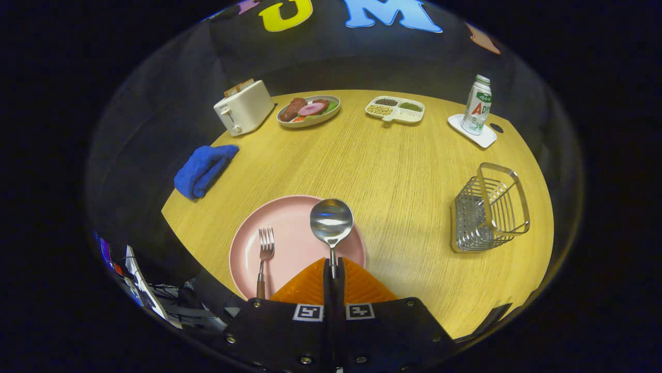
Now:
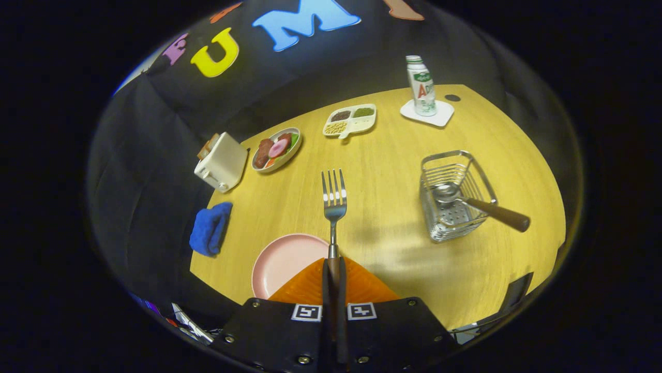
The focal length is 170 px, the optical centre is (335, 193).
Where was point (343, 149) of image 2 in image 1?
[382, 131]
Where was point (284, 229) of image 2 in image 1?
[293, 189]
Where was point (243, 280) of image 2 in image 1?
[219, 236]
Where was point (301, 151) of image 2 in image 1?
[336, 119]
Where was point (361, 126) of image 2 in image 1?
[406, 117]
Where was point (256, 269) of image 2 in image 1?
[243, 229]
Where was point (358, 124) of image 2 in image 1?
[403, 115]
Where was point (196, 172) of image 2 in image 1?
[216, 107]
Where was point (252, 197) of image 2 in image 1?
[264, 147]
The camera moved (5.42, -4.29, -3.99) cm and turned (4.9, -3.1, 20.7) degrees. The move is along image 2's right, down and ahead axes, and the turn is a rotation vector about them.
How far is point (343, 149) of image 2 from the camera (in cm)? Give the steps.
In image 1: (382, 131)
Lens distortion: too large to triangulate
Depth by eye ≈ 42.2 cm
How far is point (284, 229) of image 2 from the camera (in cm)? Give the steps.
In image 1: (293, 189)
Lens distortion: too large to triangulate
Depth by eye ≈ 34.6 cm
